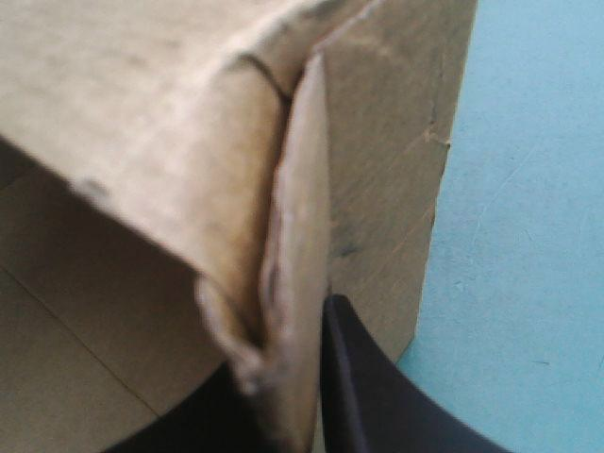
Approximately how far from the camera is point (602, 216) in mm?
249

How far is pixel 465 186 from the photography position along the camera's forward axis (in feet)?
0.892

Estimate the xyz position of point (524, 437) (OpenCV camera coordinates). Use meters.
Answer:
(0.092, 0.096, 0.193)

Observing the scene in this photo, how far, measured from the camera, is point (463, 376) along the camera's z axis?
210 millimetres

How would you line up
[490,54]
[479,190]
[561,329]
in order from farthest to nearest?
[490,54] > [479,190] > [561,329]

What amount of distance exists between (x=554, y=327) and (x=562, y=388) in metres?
0.027

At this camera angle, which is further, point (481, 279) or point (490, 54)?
point (490, 54)

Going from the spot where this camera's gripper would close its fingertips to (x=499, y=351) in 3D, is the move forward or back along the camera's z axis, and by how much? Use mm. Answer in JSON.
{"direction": "forward", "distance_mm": 92}

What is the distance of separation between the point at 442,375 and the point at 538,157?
5.74 inches

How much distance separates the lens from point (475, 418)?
0.655 feet

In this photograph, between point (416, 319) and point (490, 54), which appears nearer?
point (416, 319)

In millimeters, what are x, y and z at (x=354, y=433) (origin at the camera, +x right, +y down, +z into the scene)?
(7, 31, 64)

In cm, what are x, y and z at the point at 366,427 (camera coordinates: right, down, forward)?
(0.9, 3.1, 6.5)

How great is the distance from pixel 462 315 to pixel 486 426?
0.049 metres

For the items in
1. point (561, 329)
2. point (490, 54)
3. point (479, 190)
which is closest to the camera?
point (561, 329)

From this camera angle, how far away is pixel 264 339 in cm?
7.3

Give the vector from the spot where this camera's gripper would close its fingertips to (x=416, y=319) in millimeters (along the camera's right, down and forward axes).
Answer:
(54, 22, 100)

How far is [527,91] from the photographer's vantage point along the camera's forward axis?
0.311m

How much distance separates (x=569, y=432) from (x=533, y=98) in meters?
0.203

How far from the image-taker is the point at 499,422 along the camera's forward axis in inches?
7.78

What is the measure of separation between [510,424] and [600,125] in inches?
7.50

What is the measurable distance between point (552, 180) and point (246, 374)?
25.0 centimetres

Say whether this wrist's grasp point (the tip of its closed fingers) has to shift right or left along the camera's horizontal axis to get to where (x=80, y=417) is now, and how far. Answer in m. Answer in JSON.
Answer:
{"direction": "left", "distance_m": 0.103}

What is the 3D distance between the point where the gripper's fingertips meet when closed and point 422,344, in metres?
0.118

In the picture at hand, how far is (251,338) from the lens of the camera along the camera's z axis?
0.073 m

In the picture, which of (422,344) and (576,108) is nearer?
(422,344)

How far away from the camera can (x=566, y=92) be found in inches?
12.00
